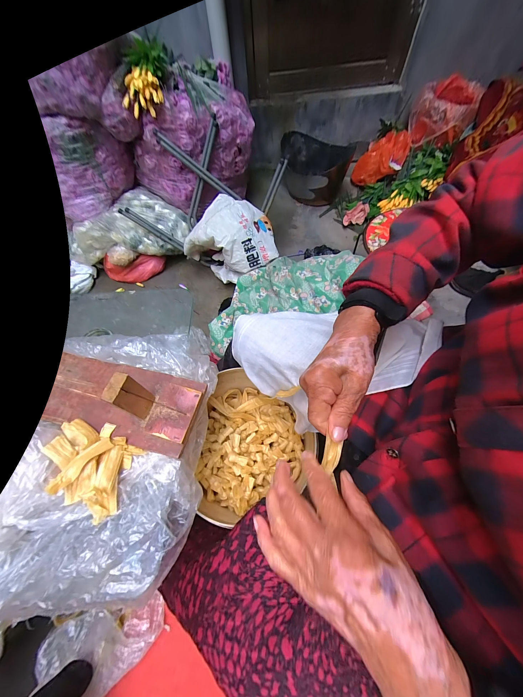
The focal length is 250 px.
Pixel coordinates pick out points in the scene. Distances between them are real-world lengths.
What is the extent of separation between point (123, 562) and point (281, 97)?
5.935 ft

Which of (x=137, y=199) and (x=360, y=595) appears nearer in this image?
(x=360, y=595)

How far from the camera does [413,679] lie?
0.480ft

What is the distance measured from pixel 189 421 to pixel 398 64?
1.98 meters

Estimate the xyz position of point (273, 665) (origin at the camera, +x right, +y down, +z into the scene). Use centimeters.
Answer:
(1.3, 35.1, 27.2)

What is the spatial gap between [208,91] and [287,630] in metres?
1.47

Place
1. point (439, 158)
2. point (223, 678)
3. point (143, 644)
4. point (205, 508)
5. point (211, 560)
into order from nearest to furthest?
point (223, 678) → point (211, 560) → point (205, 508) → point (143, 644) → point (439, 158)

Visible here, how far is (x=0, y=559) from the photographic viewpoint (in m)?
0.31

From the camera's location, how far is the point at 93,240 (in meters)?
1.04

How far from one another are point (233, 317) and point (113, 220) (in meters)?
0.69

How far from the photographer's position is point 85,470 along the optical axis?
0.33m

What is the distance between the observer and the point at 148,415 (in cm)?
38.7

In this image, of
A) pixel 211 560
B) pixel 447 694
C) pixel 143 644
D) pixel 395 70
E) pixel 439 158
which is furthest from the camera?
pixel 395 70

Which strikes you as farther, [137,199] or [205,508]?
[137,199]

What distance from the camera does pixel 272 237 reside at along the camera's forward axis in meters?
0.96

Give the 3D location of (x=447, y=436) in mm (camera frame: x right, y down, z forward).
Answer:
(196, 92, 259)

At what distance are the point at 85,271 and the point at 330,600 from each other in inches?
53.93

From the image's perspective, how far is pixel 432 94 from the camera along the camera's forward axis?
1174 mm

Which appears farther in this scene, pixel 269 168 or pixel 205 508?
pixel 269 168

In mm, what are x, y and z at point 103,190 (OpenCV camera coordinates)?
(-662, -663, 1031)

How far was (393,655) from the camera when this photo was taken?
151 millimetres

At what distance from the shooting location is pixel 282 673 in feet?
0.88

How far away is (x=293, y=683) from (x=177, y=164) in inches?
53.66
